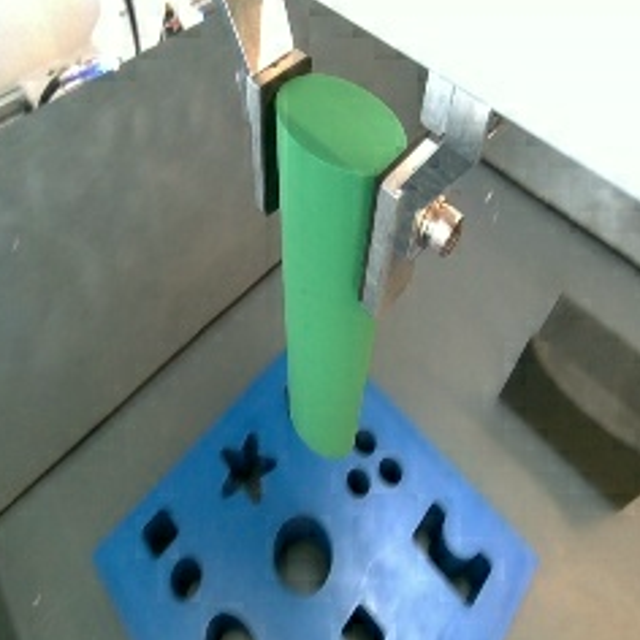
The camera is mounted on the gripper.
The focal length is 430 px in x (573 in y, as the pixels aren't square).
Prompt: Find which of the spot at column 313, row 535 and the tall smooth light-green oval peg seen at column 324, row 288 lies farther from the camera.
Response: The spot at column 313, row 535.

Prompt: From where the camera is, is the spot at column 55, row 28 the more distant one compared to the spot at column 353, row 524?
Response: Yes.

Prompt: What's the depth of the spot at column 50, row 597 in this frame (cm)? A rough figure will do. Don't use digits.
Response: Thirty-three centimetres.

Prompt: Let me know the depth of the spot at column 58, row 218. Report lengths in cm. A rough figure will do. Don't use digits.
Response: Thirty-seven centimetres.

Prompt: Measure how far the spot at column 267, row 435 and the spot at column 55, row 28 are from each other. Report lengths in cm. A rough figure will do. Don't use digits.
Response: Sixty-two centimetres.

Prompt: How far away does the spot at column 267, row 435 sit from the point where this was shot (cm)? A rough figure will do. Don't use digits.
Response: Thirty-five centimetres.

